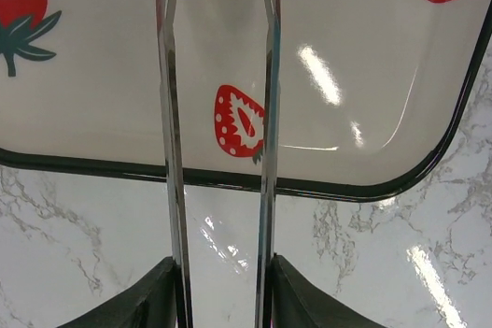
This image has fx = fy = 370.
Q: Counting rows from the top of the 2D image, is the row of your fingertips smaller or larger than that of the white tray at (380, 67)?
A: The row number is larger for the fingertips.
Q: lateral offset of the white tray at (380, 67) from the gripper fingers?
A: 3.1 inches to the right, more or less.
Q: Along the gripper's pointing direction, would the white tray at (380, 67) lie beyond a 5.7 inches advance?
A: No.
